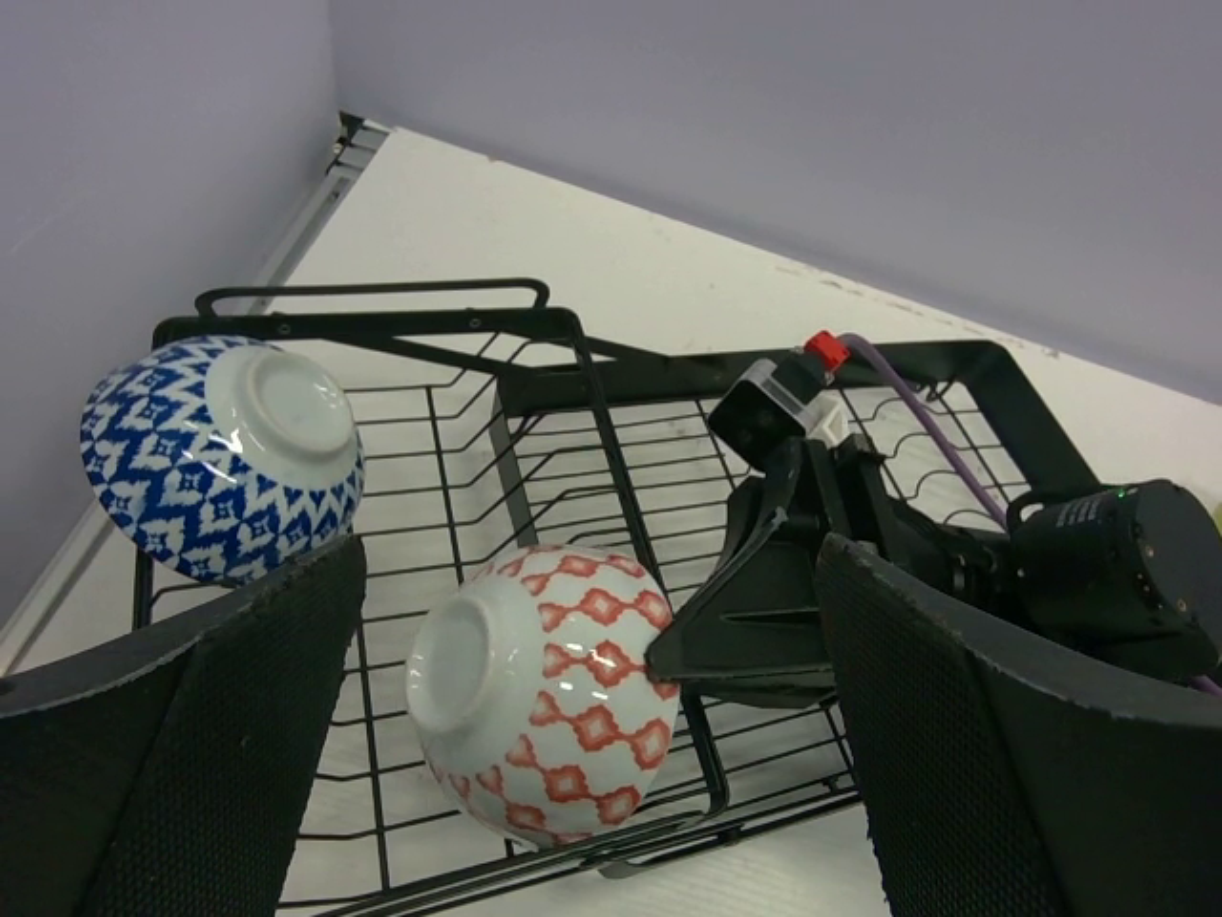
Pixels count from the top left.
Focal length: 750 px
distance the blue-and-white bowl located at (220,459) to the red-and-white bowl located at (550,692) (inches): 6
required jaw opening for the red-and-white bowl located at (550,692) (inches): 4
